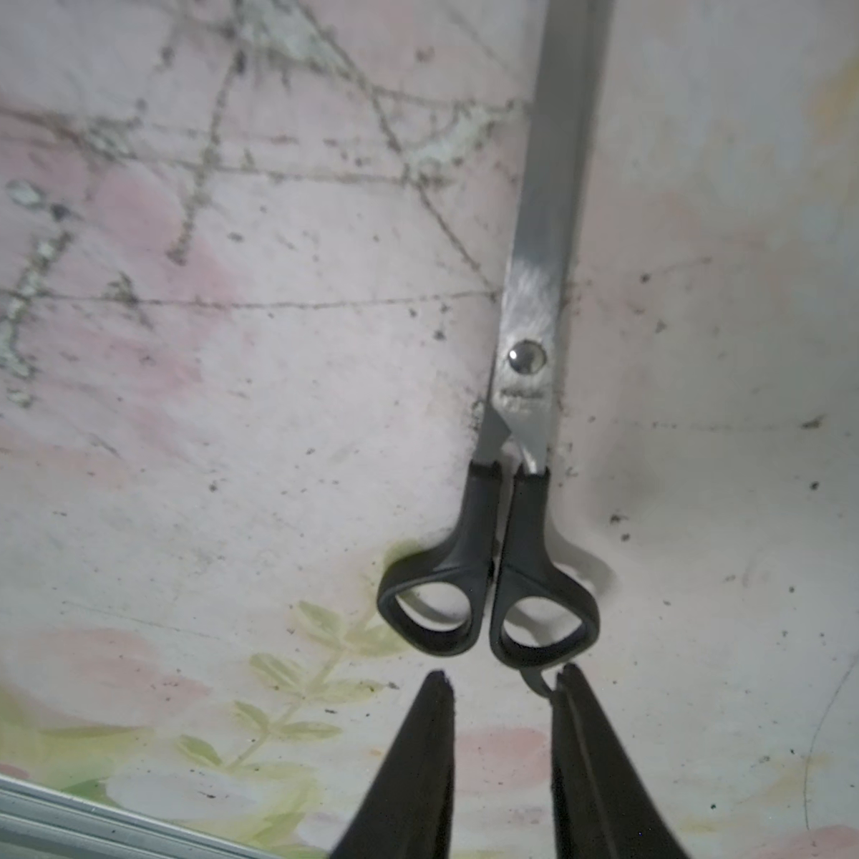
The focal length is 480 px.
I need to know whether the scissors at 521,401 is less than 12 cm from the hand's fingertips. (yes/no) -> yes
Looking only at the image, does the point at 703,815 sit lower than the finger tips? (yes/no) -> yes
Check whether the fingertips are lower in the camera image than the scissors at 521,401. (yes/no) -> yes
